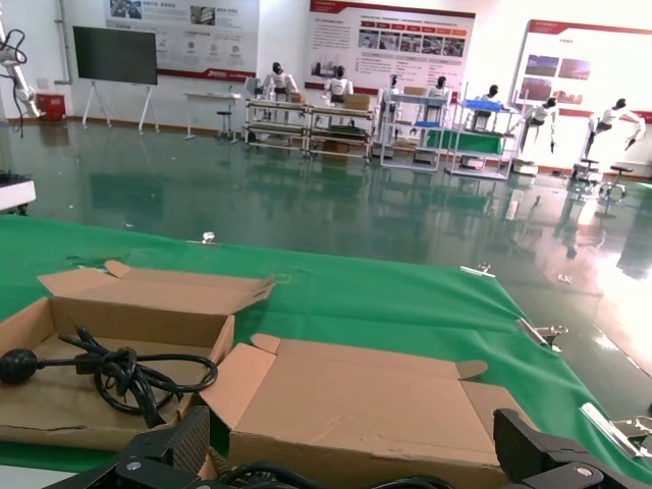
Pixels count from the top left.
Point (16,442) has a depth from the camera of 34 centimetres.
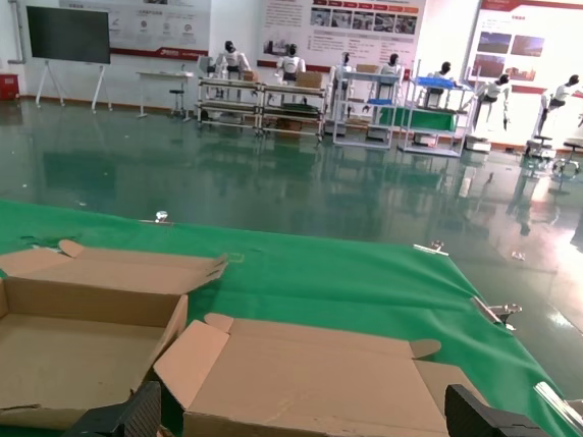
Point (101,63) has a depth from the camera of 584 centimetres.
